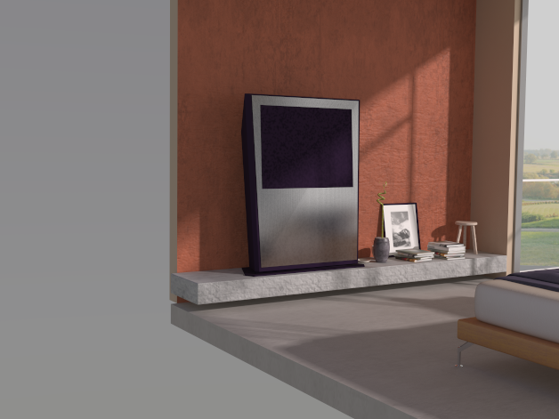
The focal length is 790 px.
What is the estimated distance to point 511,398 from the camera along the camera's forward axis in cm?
441

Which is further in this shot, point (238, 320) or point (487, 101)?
point (487, 101)

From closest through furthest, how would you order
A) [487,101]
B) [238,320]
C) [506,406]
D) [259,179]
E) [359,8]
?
[506,406] → [238,320] → [259,179] → [359,8] → [487,101]

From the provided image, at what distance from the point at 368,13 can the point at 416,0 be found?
0.65 m

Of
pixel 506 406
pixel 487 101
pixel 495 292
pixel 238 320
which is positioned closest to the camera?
pixel 506 406

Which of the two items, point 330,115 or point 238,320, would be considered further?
point 330,115

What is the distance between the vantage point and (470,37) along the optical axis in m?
8.55

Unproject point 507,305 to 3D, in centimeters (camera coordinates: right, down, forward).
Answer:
(139, 59, 471)

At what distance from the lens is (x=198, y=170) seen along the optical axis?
23.3 ft

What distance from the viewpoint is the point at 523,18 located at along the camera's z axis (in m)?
8.10

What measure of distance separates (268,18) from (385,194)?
7.14ft

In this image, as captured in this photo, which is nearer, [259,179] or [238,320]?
[238,320]

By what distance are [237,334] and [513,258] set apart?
3698 millimetres

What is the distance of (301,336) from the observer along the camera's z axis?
5.87 m

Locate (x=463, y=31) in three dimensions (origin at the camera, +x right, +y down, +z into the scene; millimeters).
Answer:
(2011, -1952, 8495)

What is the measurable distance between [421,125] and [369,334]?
3.10m

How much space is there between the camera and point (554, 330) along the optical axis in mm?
4397

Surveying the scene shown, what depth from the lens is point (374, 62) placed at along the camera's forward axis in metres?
7.94

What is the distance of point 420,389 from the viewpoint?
460cm

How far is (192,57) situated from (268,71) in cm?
76

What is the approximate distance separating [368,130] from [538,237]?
18189 millimetres

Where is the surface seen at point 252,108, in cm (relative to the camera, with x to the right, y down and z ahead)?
(-23, -87, 687)

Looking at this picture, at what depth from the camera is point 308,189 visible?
715cm
